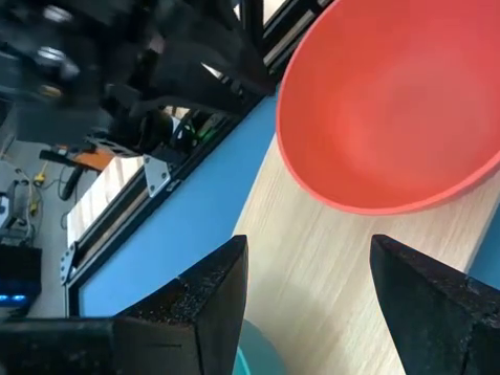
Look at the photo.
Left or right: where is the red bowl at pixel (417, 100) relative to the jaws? I'd say right.
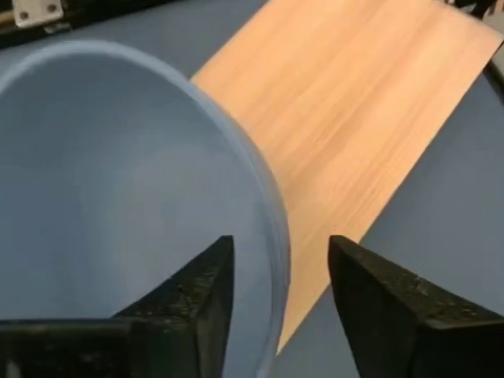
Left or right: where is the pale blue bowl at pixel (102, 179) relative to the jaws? I'd say left.
